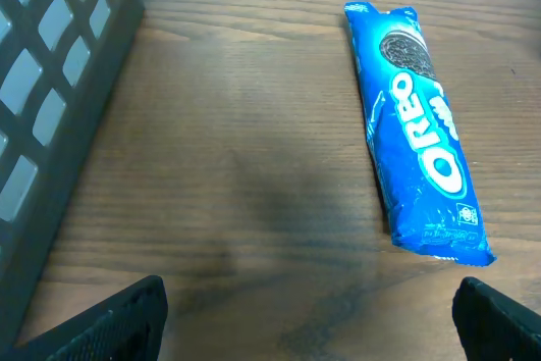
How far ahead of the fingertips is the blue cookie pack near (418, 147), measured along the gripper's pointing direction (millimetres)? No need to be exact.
107 millimetres
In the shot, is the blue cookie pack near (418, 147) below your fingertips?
no
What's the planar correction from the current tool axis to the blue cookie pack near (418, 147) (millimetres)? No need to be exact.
right 64 millimetres, up 5 millimetres
